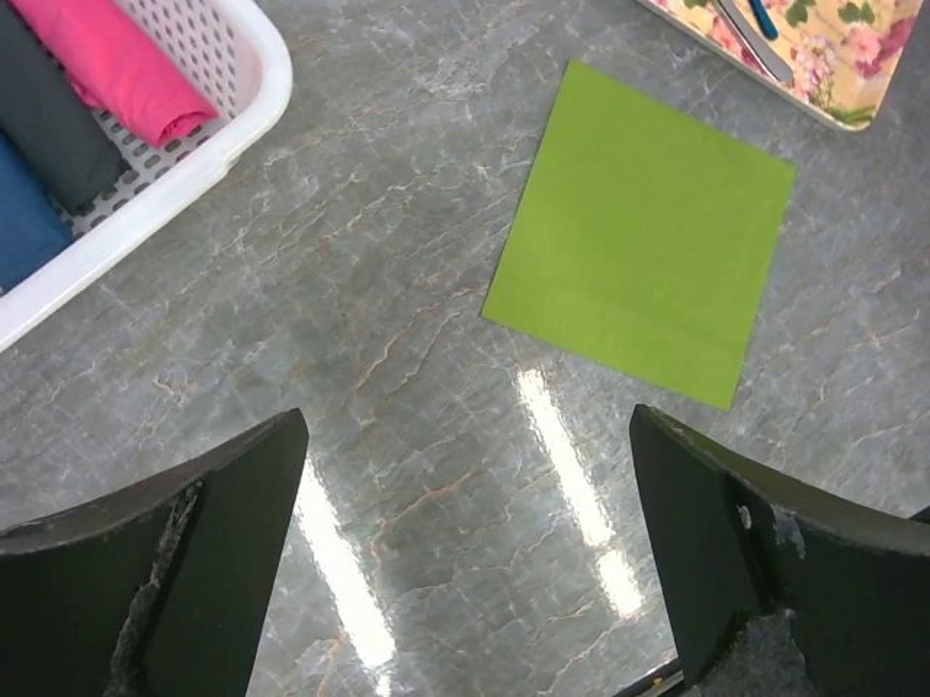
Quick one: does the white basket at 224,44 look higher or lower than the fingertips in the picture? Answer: higher
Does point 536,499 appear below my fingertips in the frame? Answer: yes
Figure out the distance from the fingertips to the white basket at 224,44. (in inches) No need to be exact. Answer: 10 in
